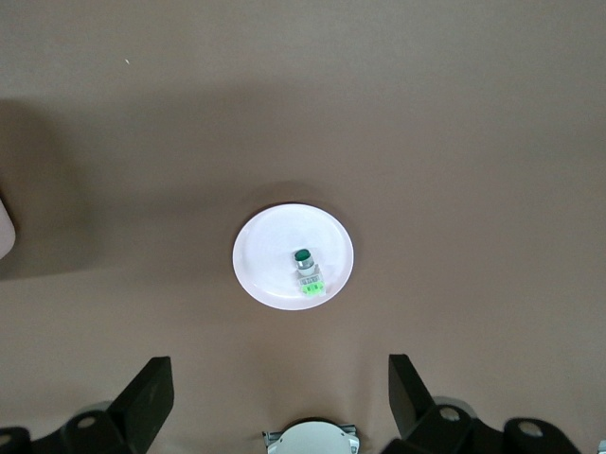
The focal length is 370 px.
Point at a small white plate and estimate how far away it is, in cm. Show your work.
Position in the image: (285, 229)
Edges: (233, 256), (353, 256)
Span in the image = 353 − 233 = 120 px
Physical span ≈ 18.5 cm
Distance = focal length × physical span / span in the image = 370 × 18.5 / 120 = 57.0 cm
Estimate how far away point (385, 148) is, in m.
0.512
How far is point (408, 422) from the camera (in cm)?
12.1
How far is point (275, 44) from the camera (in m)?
0.454
